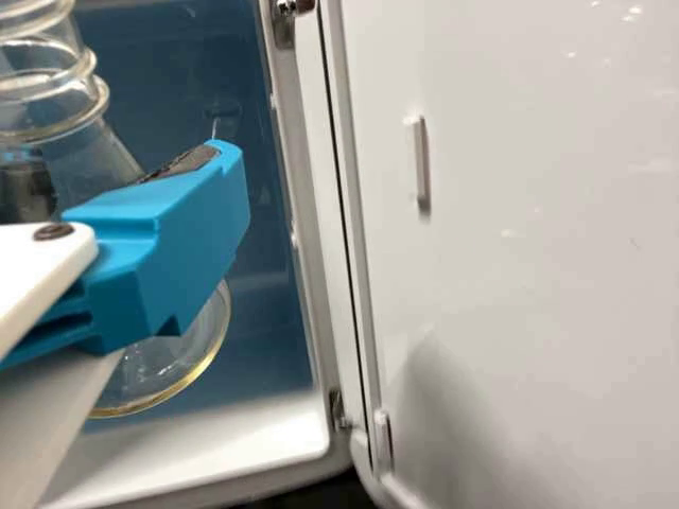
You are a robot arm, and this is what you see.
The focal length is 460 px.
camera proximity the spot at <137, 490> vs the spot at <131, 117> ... the spot at <137, 490>
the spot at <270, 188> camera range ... 0.483 meters
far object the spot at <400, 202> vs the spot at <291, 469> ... the spot at <291, 469>
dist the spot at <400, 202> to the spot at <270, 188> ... 0.283 meters
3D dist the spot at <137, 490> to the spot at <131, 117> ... 0.323 meters
